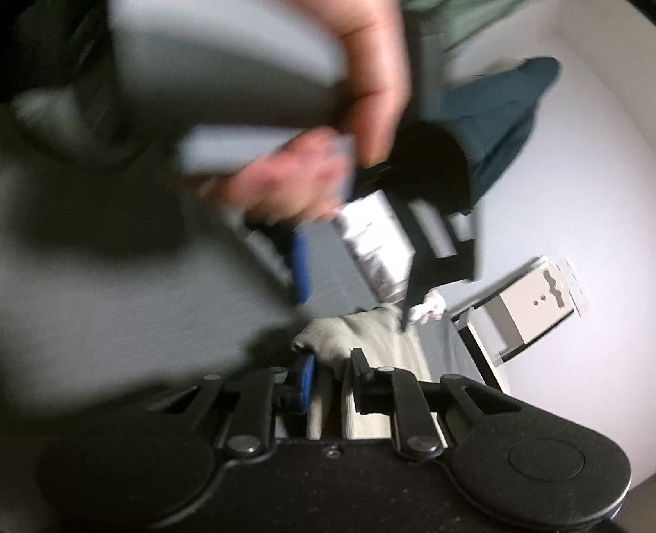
Give the depth of pixel [590, 341] relative to the camera. Use cm. No need to be exact.
130cm
How much further from the lens than pixel [230, 348] is pixel [265, 324]? Use cm. No need to be exact.
4cm
How far away does pixel [243, 238] sit from the point where this was shot? Use cm. No need to be exact.
24cm
I want to know how far pixel [487, 294] is from the camera. Use cm. No need to be exact.
152cm
Next: depth of pixel [564, 235] minus depth of pixel [268, 291]. Use cm. No need to be exact.
111cm
Length of the straight line joining pixel [590, 341] and pixel [265, 324]? Use cm. No need to be exact.
193cm
Distance of pixel [243, 238] relative to pixel [268, 291]? Use cm. No need to be exact.
5cm
